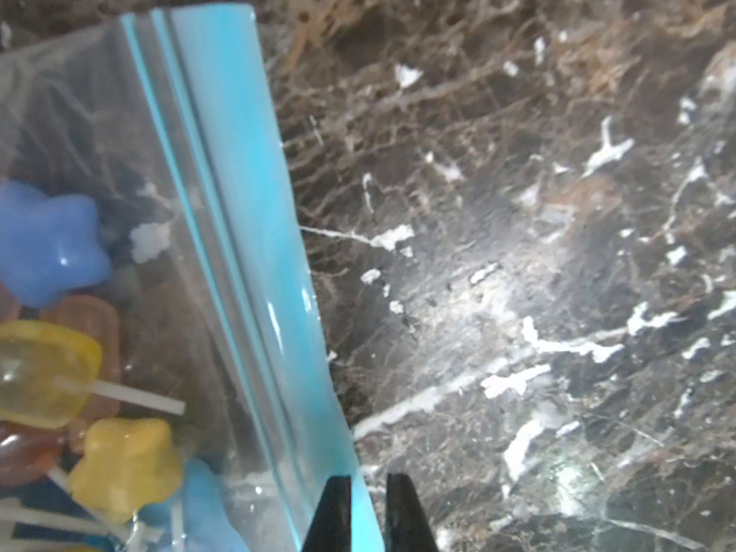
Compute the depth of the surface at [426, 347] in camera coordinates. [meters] 0.108 meters.
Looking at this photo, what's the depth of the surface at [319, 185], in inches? The depth is 3.7 inches.
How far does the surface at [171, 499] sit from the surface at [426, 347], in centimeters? It's about 7.4 centimeters.
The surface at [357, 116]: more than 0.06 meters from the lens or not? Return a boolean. true
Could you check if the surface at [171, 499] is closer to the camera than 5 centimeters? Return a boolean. false
